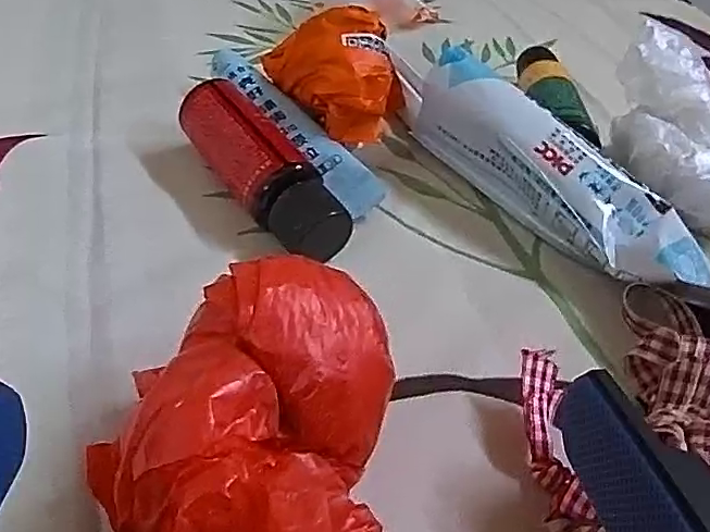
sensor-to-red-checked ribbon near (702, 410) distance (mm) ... 131
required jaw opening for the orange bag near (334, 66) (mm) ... 44
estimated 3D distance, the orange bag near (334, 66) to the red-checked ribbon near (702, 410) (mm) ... 150
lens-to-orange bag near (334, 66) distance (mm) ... 213
